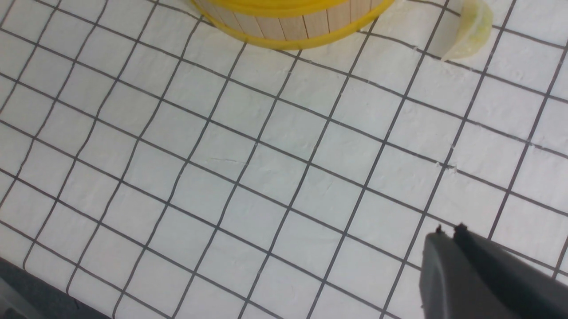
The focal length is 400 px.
> Tell me the distance from the camera to the spot at (x=509, y=83). No need to be exact.
31 centimeters
> From this vantage point, how far off is the spot at (x=488, y=280)? No need to be exact.
9 centimeters
> What is the depth value of the spot at (x=90, y=221)? No need to be exact.
34 centimeters
